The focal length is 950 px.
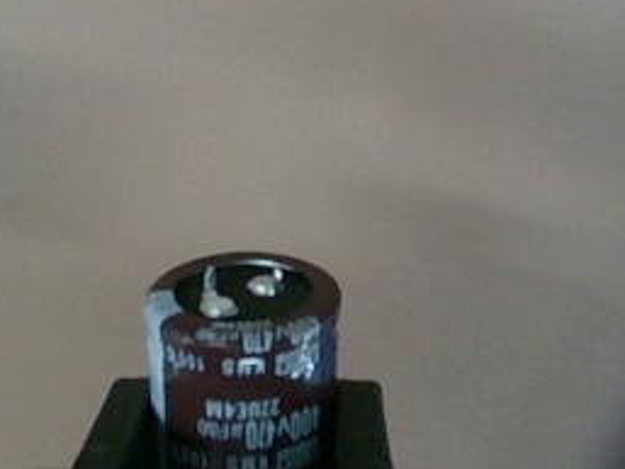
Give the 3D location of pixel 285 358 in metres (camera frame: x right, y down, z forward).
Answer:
(-0.004, 0.018, 0.139)

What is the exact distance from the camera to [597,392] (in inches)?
11.40

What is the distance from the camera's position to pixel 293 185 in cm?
26.2

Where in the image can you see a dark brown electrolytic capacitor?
(241,407)

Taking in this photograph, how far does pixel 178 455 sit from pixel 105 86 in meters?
0.131

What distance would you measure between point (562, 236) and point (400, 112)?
0.060m

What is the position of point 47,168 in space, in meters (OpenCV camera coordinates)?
(-0.073, -0.018, 0.260)

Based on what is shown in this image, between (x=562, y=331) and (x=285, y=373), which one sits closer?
(x=285, y=373)

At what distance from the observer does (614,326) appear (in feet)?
0.922

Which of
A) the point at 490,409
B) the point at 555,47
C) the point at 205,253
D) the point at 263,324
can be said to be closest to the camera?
the point at 263,324

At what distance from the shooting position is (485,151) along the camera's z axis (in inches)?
10.20

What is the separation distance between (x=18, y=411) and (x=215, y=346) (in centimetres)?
17.5

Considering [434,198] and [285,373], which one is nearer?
[285,373]

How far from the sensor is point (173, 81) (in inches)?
9.85

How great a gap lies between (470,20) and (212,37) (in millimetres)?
68

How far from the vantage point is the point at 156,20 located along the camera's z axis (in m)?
0.244

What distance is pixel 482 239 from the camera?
0.269 m

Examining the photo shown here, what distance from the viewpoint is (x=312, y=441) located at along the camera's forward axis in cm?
14.7
